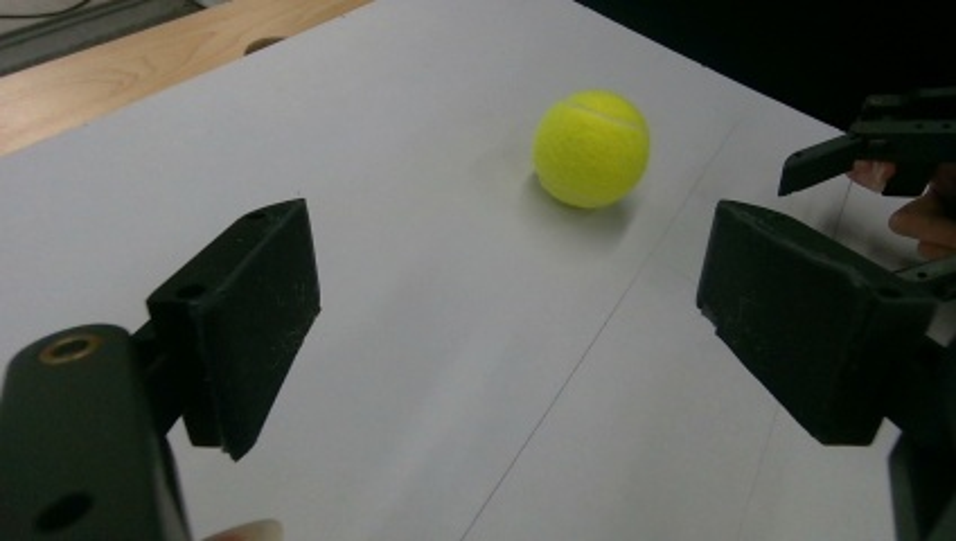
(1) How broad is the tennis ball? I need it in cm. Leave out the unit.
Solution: 6.2
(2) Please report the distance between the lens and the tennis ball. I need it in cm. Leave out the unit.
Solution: 25.4
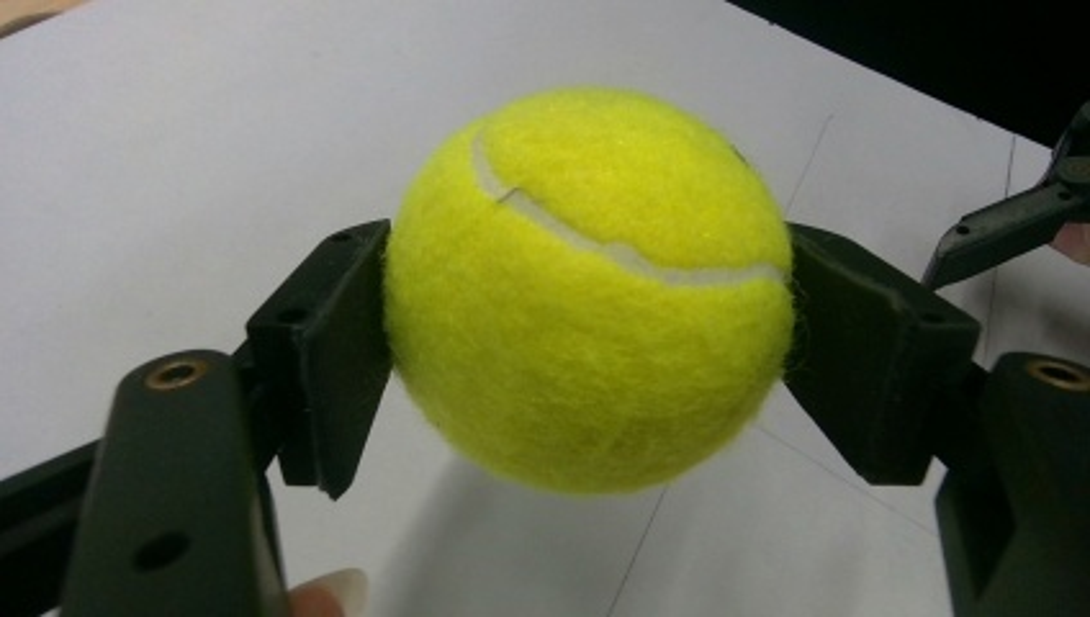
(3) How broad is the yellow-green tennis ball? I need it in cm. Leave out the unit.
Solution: 6.4
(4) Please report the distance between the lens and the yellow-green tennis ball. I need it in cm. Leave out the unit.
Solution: 7.5
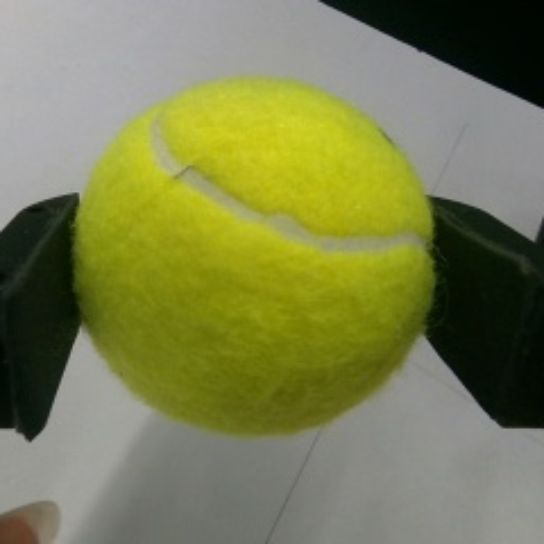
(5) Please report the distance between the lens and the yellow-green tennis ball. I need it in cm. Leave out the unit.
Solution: 7.5
